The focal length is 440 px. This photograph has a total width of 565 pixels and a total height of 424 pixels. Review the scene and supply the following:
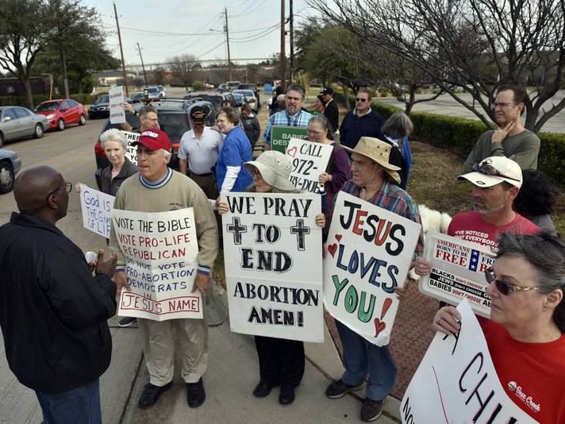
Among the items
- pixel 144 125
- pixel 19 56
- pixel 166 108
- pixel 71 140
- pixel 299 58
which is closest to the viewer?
pixel 144 125

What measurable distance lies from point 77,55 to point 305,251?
37.9 metres

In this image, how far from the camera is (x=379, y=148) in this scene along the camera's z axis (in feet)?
9.57

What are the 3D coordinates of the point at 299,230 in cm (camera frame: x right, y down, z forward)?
(12, 13, 303)

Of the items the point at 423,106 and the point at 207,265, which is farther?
the point at 423,106

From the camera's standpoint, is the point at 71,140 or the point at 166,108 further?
the point at 71,140

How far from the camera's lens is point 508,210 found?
8.35 ft

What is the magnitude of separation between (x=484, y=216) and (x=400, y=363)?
180cm

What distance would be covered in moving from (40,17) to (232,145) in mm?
30945

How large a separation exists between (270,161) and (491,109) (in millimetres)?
5739

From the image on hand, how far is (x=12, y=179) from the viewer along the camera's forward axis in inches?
414

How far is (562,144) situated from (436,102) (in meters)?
35.5

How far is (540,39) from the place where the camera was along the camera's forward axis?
6.09m

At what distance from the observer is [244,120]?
34.3ft

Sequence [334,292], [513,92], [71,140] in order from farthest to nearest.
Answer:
[71,140] → [513,92] → [334,292]

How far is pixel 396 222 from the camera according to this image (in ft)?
8.98

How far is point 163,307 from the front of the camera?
10.7 ft

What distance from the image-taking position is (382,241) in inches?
111

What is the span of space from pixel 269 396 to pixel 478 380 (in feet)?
7.22

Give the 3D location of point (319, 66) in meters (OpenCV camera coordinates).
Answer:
(1.93, -7.60, 22.88)

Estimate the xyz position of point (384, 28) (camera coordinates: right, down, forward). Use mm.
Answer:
(1600, -2880, 6856)

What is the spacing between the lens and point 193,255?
129 inches

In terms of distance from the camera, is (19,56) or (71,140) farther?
(19,56)
